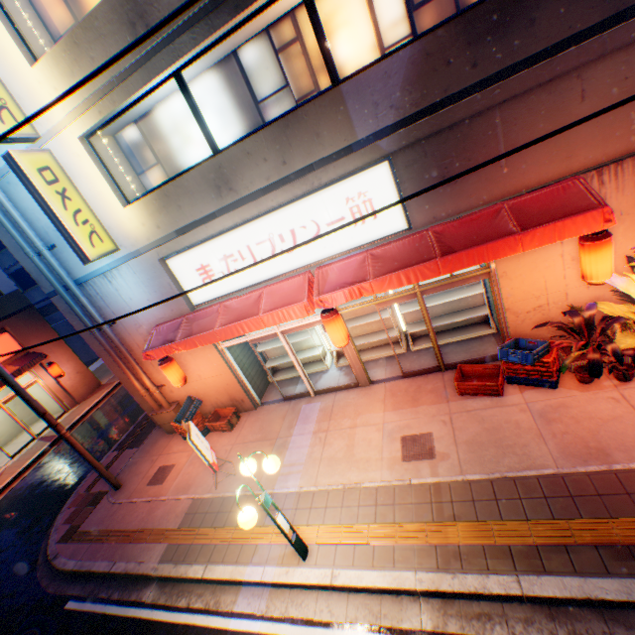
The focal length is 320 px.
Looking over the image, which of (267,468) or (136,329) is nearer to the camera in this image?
(267,468)

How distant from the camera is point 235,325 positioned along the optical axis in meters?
7.54

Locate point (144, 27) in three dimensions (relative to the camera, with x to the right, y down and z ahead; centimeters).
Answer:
(-315, -529, 579)

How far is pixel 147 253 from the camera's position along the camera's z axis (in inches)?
323

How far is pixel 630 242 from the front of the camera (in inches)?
231

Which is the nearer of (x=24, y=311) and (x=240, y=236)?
(x=240, y=236)

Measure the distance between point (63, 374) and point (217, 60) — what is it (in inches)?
704

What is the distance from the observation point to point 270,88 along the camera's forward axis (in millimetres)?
6746

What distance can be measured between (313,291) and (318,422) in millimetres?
3667

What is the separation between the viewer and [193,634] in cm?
554

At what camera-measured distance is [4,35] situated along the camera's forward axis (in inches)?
249

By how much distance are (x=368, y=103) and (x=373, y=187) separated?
144 cm

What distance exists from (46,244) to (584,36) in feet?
40.4

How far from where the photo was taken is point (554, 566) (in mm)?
4246

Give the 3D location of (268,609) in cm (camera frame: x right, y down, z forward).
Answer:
(-83, 496, 539)

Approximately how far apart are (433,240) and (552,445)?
4.22 meters

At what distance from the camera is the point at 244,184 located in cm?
681

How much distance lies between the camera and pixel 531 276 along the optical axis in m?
6.53

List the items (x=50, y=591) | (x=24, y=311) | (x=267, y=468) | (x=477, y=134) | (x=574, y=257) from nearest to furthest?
(x=267, y=468) → (x=477, y=134) → (x=574, y=257) → (x=50, y=591) → (x=24, y=311)

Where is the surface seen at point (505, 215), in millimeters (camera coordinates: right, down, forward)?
(3357, -1816, 5668)

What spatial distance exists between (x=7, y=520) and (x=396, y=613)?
45.8 feet

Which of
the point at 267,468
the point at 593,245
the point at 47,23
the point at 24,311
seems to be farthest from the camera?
the point at 24,311

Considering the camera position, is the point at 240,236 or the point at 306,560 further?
the point at 240,236
